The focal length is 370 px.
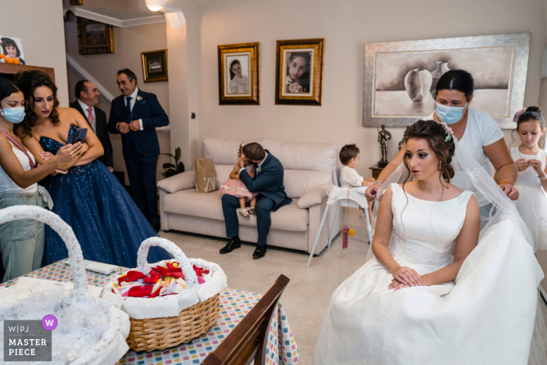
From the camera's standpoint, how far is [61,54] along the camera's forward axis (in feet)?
10.6

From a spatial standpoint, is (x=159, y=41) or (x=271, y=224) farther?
(x=159, y=41)

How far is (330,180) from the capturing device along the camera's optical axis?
3.50 m

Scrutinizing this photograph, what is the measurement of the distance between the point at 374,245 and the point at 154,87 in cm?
433

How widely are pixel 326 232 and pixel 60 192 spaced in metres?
2.27

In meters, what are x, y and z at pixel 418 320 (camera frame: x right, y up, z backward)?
(0.49, -0.47, -1.27)

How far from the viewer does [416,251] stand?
1.68 metres

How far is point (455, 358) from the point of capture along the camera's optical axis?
4.04ft

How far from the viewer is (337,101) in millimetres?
4203

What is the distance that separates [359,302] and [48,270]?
1.21 meters

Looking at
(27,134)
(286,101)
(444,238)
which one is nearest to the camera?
(444,238)

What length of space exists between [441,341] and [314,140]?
332 centimetres

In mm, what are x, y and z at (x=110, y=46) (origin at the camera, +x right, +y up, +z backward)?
(-2317, 1934, -5293)

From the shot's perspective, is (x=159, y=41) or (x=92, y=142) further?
(x=159, y=41)

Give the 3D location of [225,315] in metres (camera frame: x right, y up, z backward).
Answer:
(-0.15, -0.40, -1.13)

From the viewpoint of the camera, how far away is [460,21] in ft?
11.8

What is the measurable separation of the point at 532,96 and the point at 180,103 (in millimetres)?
3832

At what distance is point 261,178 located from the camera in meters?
3.50

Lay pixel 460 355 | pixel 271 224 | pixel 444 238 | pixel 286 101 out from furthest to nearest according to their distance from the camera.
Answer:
pixel 286 101 > pixel 271 224 > pixel 444 238 > pixel 460 355

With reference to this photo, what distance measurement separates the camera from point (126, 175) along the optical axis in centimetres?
562

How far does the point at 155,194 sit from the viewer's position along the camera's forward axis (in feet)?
14.0

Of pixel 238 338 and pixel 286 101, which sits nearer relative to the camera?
pixel 238 338

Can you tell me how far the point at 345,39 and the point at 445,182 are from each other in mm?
2846
